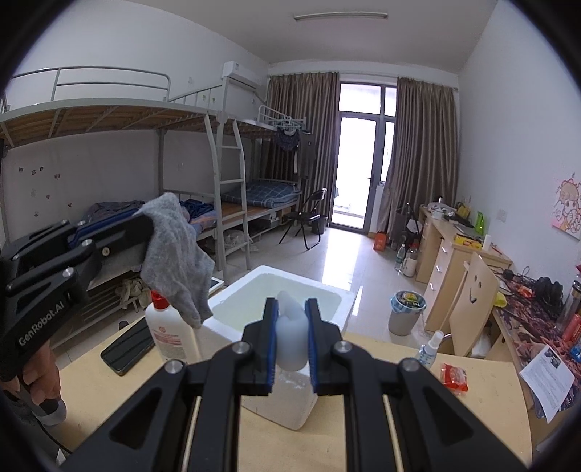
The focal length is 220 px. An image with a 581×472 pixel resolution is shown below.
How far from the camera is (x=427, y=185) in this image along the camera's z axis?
278.5 cm

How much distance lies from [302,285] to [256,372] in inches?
11.06

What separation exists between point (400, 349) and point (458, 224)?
2.073 m

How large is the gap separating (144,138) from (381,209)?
336.6 centimetres

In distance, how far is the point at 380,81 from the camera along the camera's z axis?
8.590ft

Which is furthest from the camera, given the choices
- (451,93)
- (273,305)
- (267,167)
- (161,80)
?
(267,167)

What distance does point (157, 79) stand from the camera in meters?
1.593

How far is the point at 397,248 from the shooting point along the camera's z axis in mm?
2962

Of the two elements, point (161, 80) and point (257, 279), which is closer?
point (257, 279)

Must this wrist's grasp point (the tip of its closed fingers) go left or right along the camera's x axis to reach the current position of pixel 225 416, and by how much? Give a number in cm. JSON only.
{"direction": "left", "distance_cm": 1.9}

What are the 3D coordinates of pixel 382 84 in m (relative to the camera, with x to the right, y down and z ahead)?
(1.471, -2.625, 2.655)

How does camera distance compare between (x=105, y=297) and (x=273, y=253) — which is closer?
(x=105, y=297)

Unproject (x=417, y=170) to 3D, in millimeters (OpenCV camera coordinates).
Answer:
(1897, -1159, 2800)

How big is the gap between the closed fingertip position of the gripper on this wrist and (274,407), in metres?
0.201

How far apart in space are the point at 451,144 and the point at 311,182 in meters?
2.393

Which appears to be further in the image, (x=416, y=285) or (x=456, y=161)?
(x=456, y=161)

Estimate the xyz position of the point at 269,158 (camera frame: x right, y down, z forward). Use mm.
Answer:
(-372, -1576, 3733)

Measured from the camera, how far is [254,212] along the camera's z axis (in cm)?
265.2

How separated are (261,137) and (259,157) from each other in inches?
23.12

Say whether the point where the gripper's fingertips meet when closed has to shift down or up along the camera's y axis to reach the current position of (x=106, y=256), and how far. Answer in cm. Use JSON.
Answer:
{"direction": "up", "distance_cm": 3.2}

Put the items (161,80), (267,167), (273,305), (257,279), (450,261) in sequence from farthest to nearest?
(267,167), (161,80), (450,261), (257,279), (273,305)

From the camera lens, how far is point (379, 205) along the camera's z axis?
3.347 m

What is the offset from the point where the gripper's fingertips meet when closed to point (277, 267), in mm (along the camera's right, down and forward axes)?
(-143, 169, 2174)

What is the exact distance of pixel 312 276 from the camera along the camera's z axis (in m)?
2.195

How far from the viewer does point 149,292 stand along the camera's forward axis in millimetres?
1433

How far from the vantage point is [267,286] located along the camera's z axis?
370 millimetres

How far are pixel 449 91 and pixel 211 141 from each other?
11.412 ft
